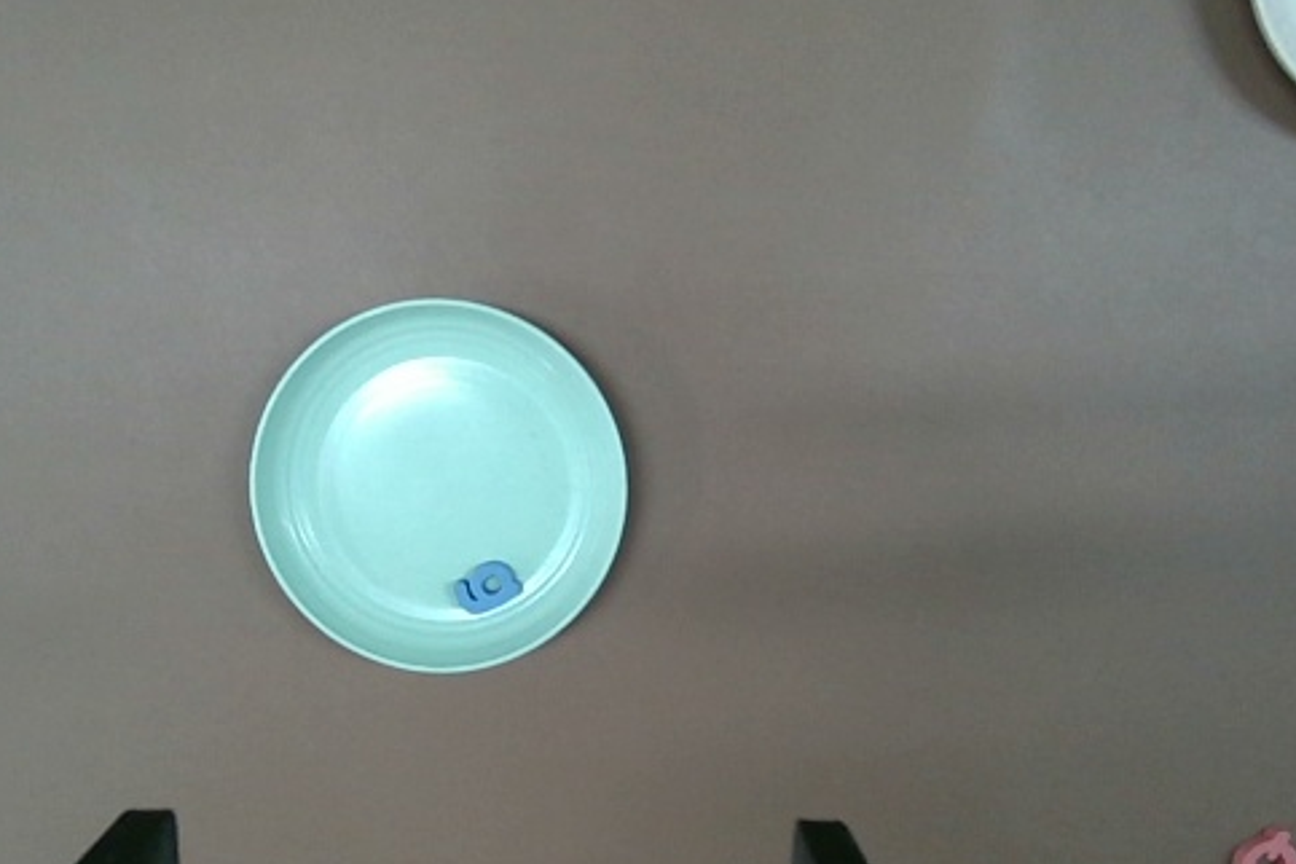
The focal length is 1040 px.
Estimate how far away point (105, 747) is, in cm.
59.9
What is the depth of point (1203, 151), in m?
0.542
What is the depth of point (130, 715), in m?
0.596
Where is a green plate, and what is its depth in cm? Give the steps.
Pixel: (441, 473)
Edges: (253, 487), (626, 487)
Size in pixels = 626 − 253 = 373 px
Real size ≈ 19.8 cm
Distance from the camera = focal length × real size ÷ size in pixels = 1040 × 19.8 ÷ 373 = 55.2 cm
